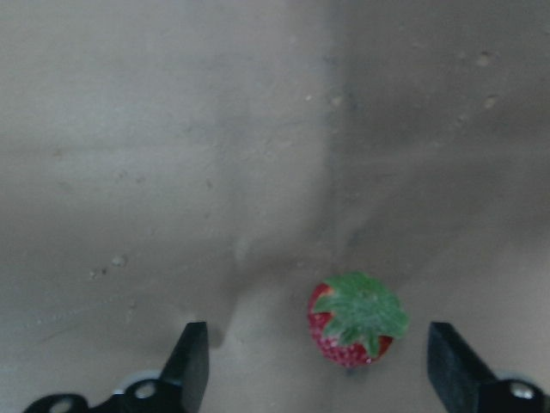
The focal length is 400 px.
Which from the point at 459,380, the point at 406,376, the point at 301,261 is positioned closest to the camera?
the point at 459,380

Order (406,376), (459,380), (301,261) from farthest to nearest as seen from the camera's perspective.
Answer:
(406,376) > (301,261) > (459,380)

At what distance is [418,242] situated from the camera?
14.7cm

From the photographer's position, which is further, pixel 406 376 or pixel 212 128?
pixel 406 376

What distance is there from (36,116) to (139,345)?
8.3cm

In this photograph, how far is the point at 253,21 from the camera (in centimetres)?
11.9

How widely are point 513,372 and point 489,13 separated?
0.144m

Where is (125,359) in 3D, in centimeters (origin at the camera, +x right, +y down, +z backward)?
(-5.5, 5.5, -14.4)

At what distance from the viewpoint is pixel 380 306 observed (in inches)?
4.94

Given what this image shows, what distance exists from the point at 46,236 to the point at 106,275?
0.022 m

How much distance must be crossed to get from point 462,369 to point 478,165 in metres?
0.069

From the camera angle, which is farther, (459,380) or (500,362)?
(500,362)

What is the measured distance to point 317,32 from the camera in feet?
0.400

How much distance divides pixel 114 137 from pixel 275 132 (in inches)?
1.96

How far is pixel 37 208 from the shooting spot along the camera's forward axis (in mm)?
125

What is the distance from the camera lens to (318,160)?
133mm

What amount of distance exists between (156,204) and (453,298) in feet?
0.385

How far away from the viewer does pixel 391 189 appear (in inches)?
5.50

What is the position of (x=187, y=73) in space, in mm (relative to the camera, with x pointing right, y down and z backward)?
(-27, -40, -120)

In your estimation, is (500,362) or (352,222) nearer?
(352,222)

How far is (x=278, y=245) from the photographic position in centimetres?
14.0

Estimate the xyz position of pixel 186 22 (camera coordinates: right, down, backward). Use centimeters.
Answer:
(-2.6, -5.4, -11.6)

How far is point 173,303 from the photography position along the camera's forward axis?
0.140 metres
